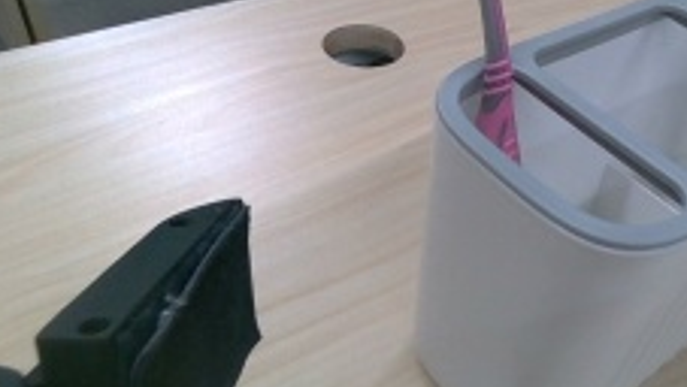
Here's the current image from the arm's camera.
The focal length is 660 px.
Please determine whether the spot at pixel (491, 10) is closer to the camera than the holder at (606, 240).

No

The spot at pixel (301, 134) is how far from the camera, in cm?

I'd say 33.4 cm.

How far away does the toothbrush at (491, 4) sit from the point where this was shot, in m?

It's roughly 0.166 m from the lens.

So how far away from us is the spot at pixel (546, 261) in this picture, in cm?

Around 14.7 cm.

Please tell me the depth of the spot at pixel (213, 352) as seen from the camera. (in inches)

Maybe 3.4 in.

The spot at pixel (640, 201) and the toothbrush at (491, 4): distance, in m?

Roughly 0.063 m in a straight line.

